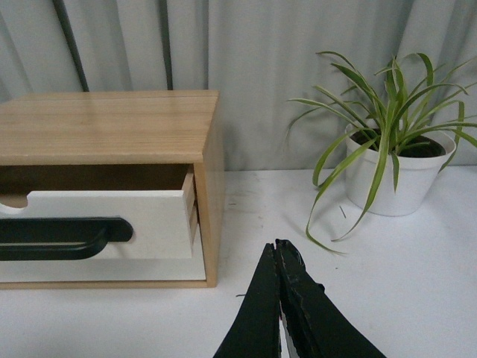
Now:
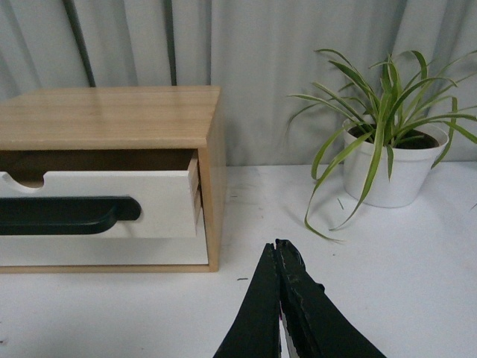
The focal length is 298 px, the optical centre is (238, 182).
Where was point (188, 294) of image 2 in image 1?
[184, 313]
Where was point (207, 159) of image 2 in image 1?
[203, 174]
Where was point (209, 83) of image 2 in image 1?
[206, 87]
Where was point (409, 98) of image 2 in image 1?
[415, 104]
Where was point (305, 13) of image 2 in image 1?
[307, 14]
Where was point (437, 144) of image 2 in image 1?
[443, 151]
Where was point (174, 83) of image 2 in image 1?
[170, 87]
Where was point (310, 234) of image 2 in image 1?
[312, 245]
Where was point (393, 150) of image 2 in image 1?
[399, 158]
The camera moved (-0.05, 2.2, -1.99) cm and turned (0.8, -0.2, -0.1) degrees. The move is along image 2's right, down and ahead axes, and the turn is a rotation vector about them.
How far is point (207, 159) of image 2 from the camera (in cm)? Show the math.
Match in image 1: (203, 174)
Lens distortion: small
Corrected for the turn = (203, 174) rotated by (-0.8, 0.2, 0.1) degrees = (204, 178)
Disparity in y = 178 - 159 = 19 px
Pixels from centre = 178 - 182 = -4 px
Depth = (focal length * move down - pixels from centre * move ahead) / disparity = (298 * 2.2 - (-4) * (-1.99)) / 19 = (655.6 - 7.96) / 19 = 647.64 / 19 = 34.1 cm
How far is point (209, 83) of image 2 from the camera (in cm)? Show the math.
Match in image 1: (206, 87)
Lens distortion: small
Corrected for the turn = (206, 87) rotated by (-0.8, 0.2, 0.1) degrees = (207, 92)
Disparity in y = 92 - 83 = 9 px, too small to triangulate
Depth ~ 58.7 cm
